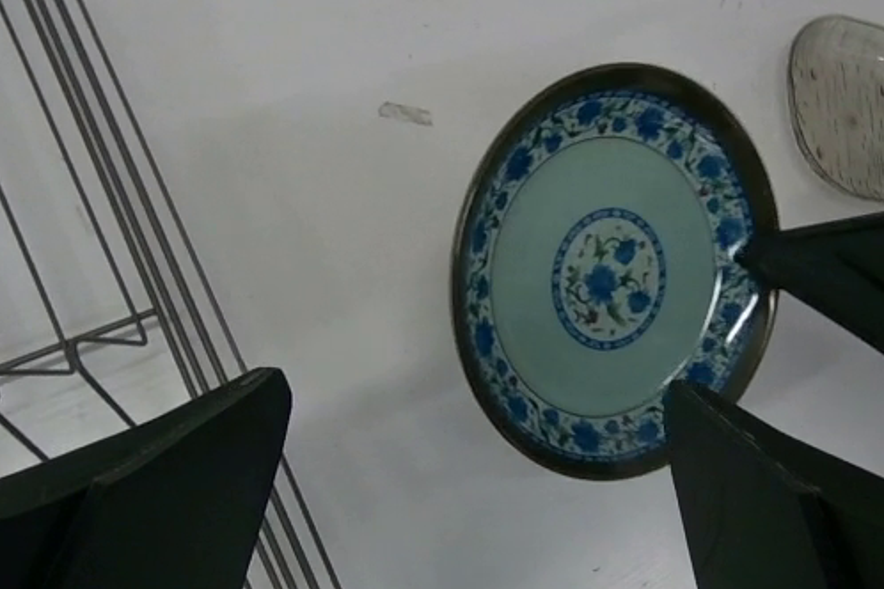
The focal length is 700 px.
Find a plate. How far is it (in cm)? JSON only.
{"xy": [620, 190], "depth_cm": 25.8}
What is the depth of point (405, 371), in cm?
37.0
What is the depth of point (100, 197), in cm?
34.0
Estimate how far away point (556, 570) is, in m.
0.373
